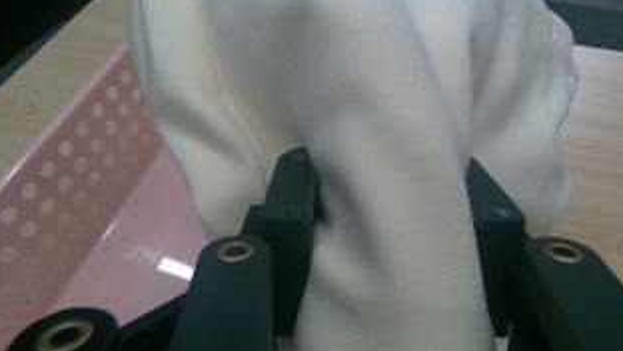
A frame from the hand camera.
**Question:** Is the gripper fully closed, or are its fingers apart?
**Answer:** Fingers apart, partly open

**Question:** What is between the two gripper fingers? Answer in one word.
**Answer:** Fabric

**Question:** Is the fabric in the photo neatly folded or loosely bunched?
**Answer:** It is loosely bunched.

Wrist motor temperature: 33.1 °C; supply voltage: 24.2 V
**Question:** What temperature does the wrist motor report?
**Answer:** The wrist motor reports 33.1 °C.

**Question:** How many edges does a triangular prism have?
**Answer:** Nine edges

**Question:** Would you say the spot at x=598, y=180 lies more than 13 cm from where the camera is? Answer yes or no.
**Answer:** Yes.

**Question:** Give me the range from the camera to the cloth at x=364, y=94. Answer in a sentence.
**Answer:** The camera is 7.4 cm from the cloth at x=364, y=94.

